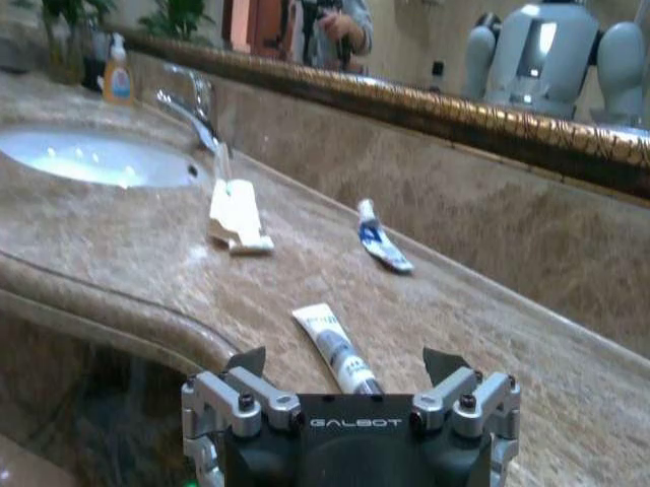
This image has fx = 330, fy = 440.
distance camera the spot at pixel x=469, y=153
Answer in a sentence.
It's 483 mm away.
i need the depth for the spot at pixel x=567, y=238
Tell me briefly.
Roughly 415 mm from the viewpoint.
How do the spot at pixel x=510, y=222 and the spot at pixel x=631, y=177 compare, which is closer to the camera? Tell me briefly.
Going with the spot at pixel x=631, y=177.
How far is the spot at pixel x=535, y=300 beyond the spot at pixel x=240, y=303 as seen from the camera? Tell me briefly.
By about 145 mm.
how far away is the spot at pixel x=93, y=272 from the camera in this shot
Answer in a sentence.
That's 292 mm.
